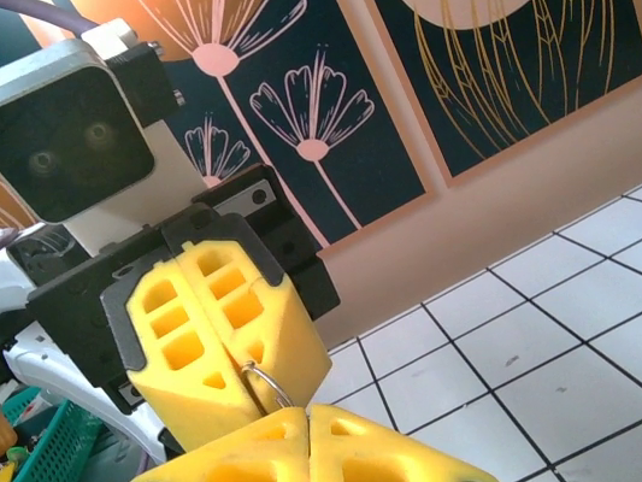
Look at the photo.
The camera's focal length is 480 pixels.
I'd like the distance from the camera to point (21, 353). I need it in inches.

16.7

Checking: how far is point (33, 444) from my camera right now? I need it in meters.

0.662

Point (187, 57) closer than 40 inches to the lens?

yes

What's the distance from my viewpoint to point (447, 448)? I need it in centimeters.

43.1

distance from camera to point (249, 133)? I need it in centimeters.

64.2

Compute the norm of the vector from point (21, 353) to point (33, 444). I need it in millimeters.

338

